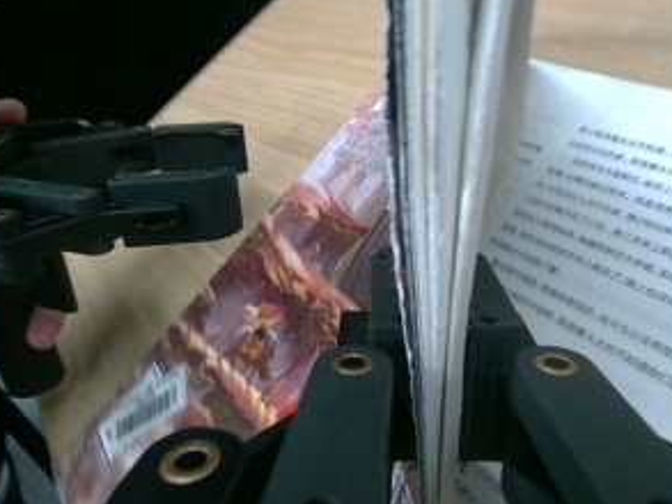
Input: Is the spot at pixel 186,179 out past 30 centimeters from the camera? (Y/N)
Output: N
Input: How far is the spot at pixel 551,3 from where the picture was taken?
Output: 22.6 centimeters
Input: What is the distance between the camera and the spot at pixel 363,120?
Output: 24.1 centimeters
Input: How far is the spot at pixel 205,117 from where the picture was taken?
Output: 34.9 centimeters
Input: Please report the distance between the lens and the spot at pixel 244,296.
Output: 21.3 centimeters
